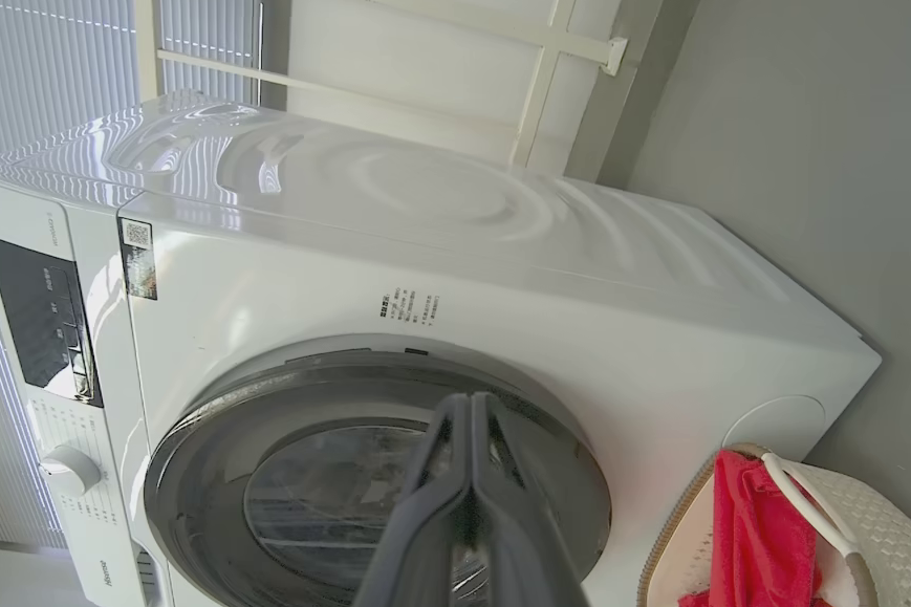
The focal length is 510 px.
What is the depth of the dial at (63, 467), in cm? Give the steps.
Physical span: about 5.2 cm
Edge pixels: (49, 453), (86, 489)
Span in pixels = sqrt((86 - 49)^2 + (489 - 453)^2) = 52 px
Distance = focal length * physical span / span in pixels = 510 * 5.2 / 52 = 51.0 cm
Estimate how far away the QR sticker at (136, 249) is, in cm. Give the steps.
Physical span: about 6.4 cm
Edge pixels: (133, 219), (142, 298)
Span in pixels = sqrt((142 - 133)^2 + (298 - 219)^2) = 80 px
Distance = focal length * physical span / span in pixels = 510 * 6.4 / 80 = 40.8 cm
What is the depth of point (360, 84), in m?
1.129
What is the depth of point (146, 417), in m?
0.488
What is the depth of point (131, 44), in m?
1.096
